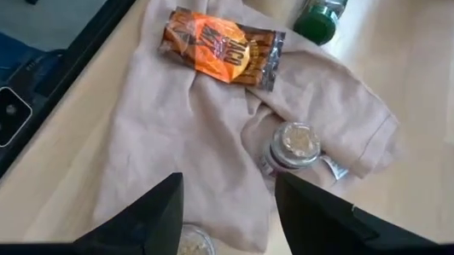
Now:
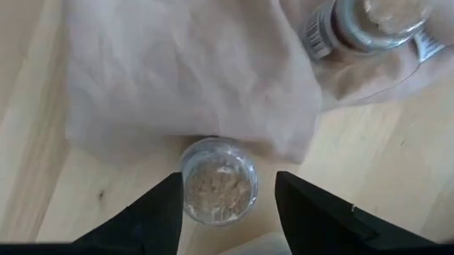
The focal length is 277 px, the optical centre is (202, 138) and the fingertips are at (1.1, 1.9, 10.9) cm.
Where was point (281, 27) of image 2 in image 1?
[240, 152]
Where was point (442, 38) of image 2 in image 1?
[343, 164]
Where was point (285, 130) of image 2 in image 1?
[248, 221]
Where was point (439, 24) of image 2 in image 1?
[338, 155]
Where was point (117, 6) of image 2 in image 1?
[141, 136]
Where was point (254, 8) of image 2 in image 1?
[224, 142]
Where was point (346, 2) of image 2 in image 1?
[275, 141]
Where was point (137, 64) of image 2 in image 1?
[150, 172]
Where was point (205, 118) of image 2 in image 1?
[192, 209]
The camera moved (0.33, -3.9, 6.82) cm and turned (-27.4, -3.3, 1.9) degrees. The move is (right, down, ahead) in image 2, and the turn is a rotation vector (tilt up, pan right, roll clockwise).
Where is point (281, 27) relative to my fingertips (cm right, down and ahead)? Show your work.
Same point in image 1: (240, 152)
Lens distortion: small, but there's too little parallax to triangulate reliably
Depth ≈ 14.3 cm
Right of the camera = (x - centre x) * depth / focal length = (281 - 202) * 14.3 / 277 = 4.1 cm
Down from the camera = (y - centre y) * depth / focal length = (27 - 138) * 14.3 / 277 = -5.7 cm
Offset = (right, down, depth) - fingertips = (4.1, -5.7, 14.3) - (1.1, 1.9, 10.9) = (3.0, -7.6, 3.4) cm
Is that point where the fingertips would close? no
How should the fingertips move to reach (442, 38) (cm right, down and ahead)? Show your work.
Same point in image 1: (343, 164)
Lens distortion: small
With the camera's turn undone = (343, 164) rotated by (27.4, 3.3, -1.9) degrees = (375, 19)
Parallax in x = 375 - 442 = -67 px
Pixels from centre = 375 - 202 = 173 px
Depth = (focal length * move right - pixels from centre * move ahead) / parallax = (277 * 0.33 - 173 * 6.82) / (-67) = (91.41 - 1179.86) / (-67) = -1088.45 / (-67) = 16.2 cm
Right of the camera ≈ 14.2 cm
Down from the camera ≈ -5.9 cm
Offset = (right, down, depth) - fingertips = (14.2, -5.9, 16.2) - (1.1, 1.9, 10.9) = (13.1, -7.8, 5.3) cm
Is that point where the fingertips would close? no
